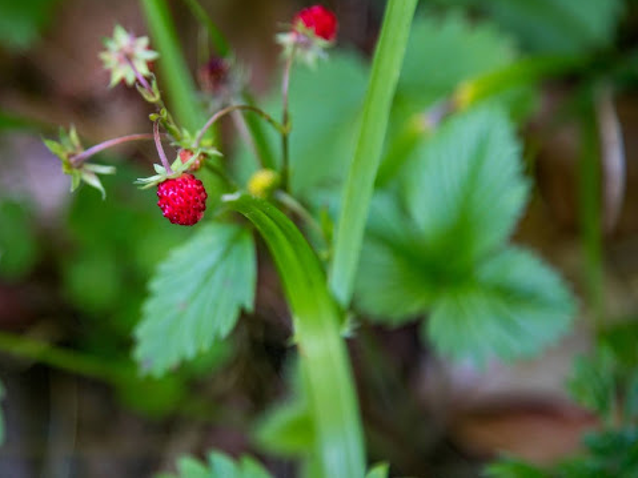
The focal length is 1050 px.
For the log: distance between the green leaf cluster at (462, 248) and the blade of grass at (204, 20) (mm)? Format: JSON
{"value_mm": 99}
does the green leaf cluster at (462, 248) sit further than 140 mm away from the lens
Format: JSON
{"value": true}
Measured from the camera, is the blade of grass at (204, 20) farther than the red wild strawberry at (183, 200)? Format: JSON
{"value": true}
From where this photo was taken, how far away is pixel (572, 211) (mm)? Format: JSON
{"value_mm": 385}
